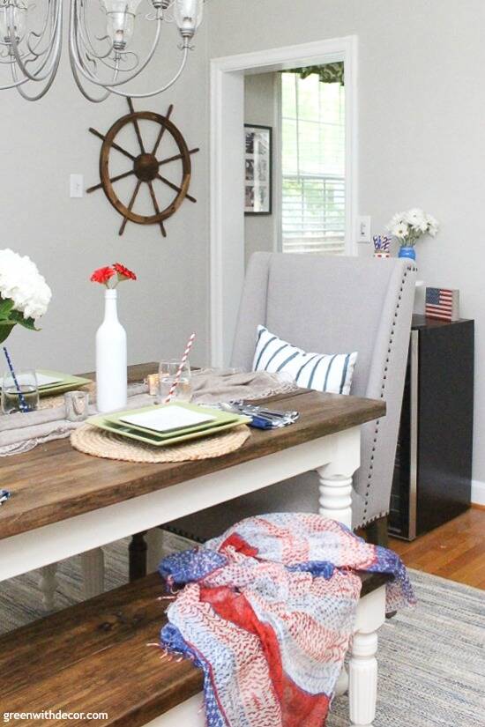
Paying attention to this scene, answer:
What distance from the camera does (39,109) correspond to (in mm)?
3941

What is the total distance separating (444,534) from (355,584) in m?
1.82

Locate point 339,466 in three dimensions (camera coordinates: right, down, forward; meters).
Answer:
(0.24, 0.25, 2.09)

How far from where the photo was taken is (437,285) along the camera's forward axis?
3.80 m

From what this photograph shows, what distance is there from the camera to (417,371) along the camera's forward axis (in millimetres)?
3289

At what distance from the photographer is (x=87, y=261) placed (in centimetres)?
422

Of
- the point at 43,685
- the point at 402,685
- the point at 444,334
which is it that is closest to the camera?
the point at 43,685

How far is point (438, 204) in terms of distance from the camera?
376cm

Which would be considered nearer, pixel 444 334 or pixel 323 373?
pixel 323 373

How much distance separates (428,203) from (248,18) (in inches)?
58.0

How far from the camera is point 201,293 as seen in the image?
4.81 m

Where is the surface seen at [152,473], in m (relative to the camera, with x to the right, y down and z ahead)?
(-0.16, 0.20, 1.53)

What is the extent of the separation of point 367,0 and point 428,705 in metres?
3.05

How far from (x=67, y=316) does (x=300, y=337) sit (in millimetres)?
1785

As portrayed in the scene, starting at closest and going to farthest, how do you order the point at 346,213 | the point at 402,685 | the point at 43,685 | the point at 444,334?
the point at 43,685
the point at 402,685
the point at 444,334
the point at 346,213

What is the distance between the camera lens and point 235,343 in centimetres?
283

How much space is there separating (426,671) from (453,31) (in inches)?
103

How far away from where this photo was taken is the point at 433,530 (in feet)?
11.3

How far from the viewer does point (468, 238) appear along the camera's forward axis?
3.68m

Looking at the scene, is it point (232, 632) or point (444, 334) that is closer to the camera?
point (232, 632)

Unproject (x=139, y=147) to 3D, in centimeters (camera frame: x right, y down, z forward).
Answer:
(-52, -110, 438)

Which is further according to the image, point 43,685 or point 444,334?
point 444,334

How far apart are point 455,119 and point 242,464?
2426mm
